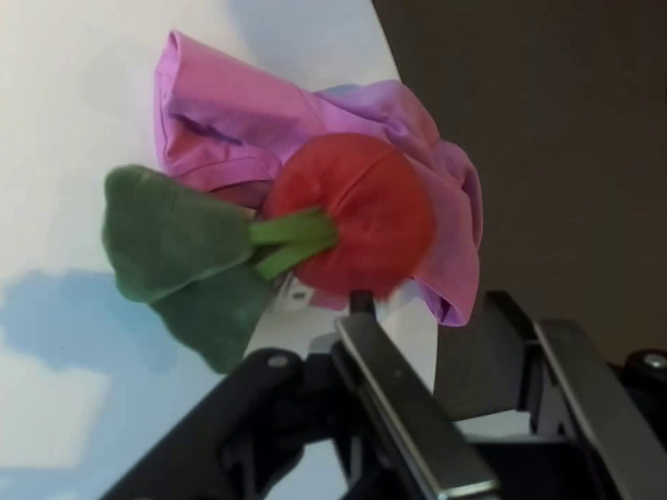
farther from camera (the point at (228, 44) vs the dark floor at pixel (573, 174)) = the dark floor at pixel (573, 174)
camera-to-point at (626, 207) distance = 2.28 metres
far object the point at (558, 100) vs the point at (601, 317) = the point at (601, 317)
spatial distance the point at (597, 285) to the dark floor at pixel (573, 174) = 0.56 metres
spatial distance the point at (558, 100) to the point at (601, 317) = 1.05 metres
